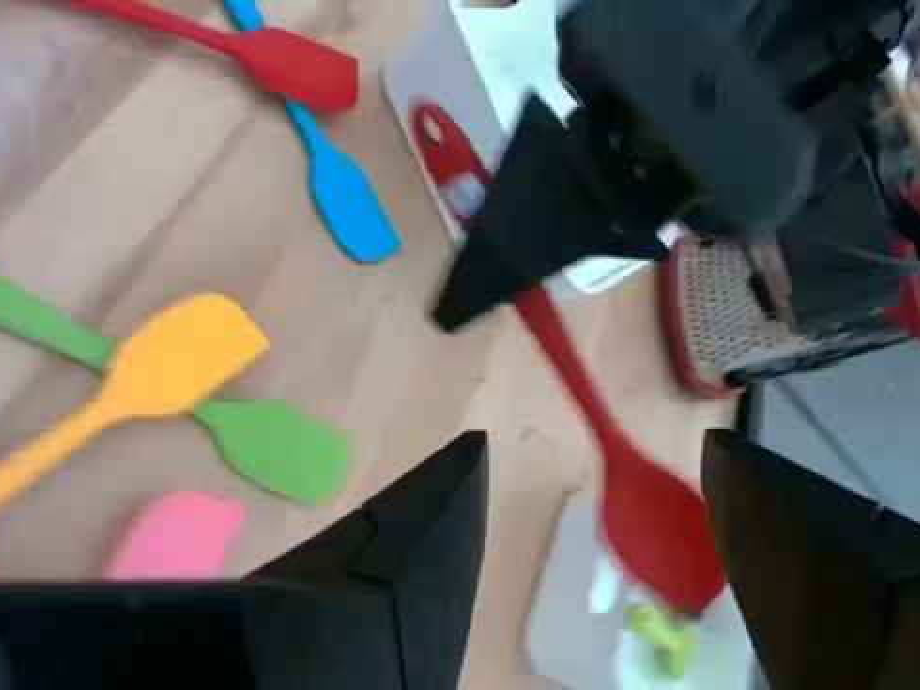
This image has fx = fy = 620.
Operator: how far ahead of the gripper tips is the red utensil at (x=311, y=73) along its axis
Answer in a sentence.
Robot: The red utensil at (x=311, y=73) lies ahead of the gripper tips, along the gripper axis, by 0.277 m.
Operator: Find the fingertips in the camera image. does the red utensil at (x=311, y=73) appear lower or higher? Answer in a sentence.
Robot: In the camera image, the red utensil at (x=311, y=73) appears higher than the fingertips.
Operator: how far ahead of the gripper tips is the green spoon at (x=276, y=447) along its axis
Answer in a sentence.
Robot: The green spoon at (x=276, y=447) lies ahead of the gripper tips, along the gripper axis, by 0.168 m.
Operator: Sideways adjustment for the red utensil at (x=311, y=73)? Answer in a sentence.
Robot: The horizontal offset in the image from the tool tip to the red utensil at (x=311, y=73) is 0.135 m left.
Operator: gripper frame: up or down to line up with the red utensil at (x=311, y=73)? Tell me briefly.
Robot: Move the gripper up.
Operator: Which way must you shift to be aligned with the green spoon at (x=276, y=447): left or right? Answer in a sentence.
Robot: To center on the green spoon at (x=276, y=447), the arm must translate left.
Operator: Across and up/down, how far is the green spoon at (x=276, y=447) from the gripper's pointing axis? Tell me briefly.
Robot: Shift 0.135 m left and 0.094 m down.
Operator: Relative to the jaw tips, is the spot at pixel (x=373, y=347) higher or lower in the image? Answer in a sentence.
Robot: The spot at pixel (x=373, y=347) is higher in the image.
